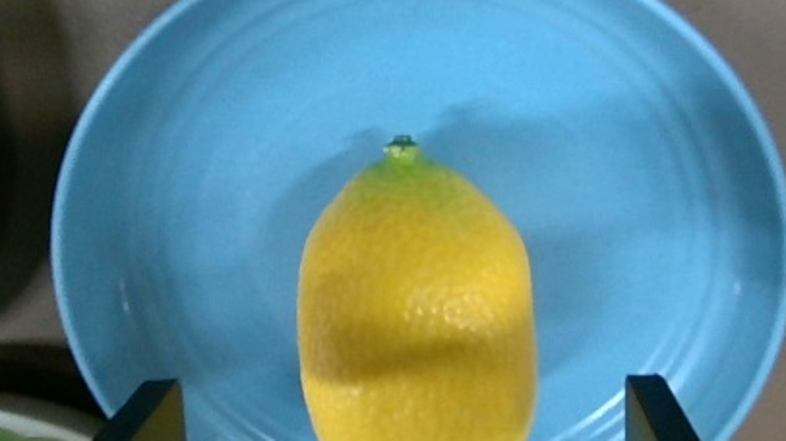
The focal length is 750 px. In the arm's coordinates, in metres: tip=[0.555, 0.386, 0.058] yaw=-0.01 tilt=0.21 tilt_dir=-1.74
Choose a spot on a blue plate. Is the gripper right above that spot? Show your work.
Blue plate: at (217, 132)
Spot straight below the gripper: (406, 387)
Error right in the picture ~ -0.054 m
Error up in the picture ~ 0.040 m
Picture right, in the arm's axes = (cos(yaw), sin(yaw)) = (cos(-0.01), sin(-0.01)) = (1.000, -0.010)
Picture up, in the arm's axes = (-sin(yaw), cos(yaw)) = (0.010, 1.000)
Move = error right * picture right + error up * picture up = -0.054 * (1.000, -0.010) + 0.040 * (0.010, 1.000) = (-0.054, 0.041) m
New position = tip + move = (0.555, 0.386) + (-0.054, 0.041) = (0.501, 0.427) m
Length of the move = sqrt((-0.054)**2 + 0.041**2) = 0.068 m
Lined up (within 0.02 m)? 0.068 >= 0.02, so no
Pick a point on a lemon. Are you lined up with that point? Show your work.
Lemon: at (413, 318)
Spot straight below the gripper: (406, 387)
Error right in the picture ~ 0.002 m
Error up in the picture ~ 0.015 m
Picture right, in the arm's axes = (cos(yaw), sin(yaw)) = (cos(-0.01), sin(-0.01)) = (1.000, -0.010)
Picture up, in the arm's axes = (-sin(yaw), cos(yaw)) = (0.010, 1.000)
Move = error right * picture right + error up * picture up = 0.002 * (1.000, -0.010) + 0.015 * (0.010, 1.000) = (0.002, 0.015) m
New position = tip + move = (0.555, 0.386) + (0.002, 0.015) = (0.557, 0.401) m
Length of the move = sqrt(0.002**2 + 0.015**2) = 0.015 m
Lined up (within 0.02 m)? 0.015 < 0.02, so yes
